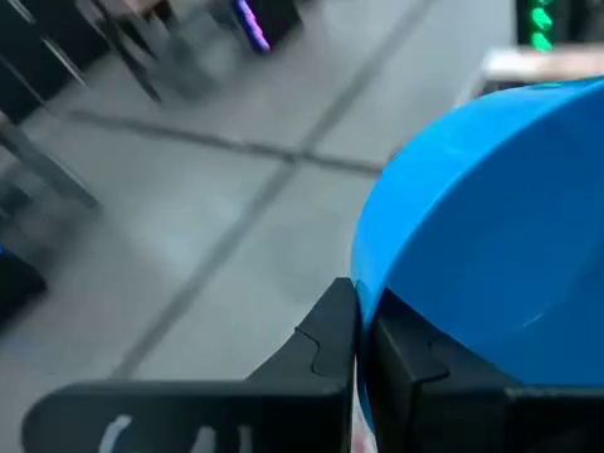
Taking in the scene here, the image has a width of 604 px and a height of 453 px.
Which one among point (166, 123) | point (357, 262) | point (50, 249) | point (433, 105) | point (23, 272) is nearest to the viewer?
point (357, 262)

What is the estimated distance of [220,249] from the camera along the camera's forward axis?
2053mm

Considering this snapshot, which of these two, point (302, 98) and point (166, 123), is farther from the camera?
point (166, 123)

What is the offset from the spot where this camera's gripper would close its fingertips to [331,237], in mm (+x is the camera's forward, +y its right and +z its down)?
(1694, 117, 27)

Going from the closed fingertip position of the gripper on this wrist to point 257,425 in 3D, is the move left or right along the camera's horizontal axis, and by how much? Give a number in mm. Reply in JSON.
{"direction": "left", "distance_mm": 20}

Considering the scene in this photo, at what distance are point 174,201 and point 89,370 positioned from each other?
1.044m

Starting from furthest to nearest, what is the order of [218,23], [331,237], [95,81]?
[95,81]
[218,23]
[331,237]

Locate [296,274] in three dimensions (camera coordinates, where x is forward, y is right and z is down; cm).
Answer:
(174.0, -2.2, 20.6)

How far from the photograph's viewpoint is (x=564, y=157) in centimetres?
11.6

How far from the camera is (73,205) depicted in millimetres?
2975

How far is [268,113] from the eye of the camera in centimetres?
277.4

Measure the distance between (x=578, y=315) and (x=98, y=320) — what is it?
226.4 centimetres

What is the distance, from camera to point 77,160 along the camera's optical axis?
3.482 m

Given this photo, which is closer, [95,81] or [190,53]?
[190,53]

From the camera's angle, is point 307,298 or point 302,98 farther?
point 302,98

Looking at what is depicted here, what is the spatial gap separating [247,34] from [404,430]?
3.781 metres

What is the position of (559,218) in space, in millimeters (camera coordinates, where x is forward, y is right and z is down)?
(128, 84, -3)

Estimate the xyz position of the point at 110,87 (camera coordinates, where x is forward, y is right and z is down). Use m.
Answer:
(4.349, -1.993, -1.449)

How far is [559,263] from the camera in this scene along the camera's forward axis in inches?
5.33

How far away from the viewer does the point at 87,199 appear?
9.164ft

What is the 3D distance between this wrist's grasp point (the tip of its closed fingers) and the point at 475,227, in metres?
0.047

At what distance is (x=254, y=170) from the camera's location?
7.842ft

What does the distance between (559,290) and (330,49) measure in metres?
3.219

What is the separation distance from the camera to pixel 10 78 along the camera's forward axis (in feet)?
12.280

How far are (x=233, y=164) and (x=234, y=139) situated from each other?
28.0cm

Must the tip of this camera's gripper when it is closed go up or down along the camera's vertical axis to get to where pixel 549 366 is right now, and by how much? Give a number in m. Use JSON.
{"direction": "down", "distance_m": 0.029}

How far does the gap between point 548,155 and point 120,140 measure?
3713 mm
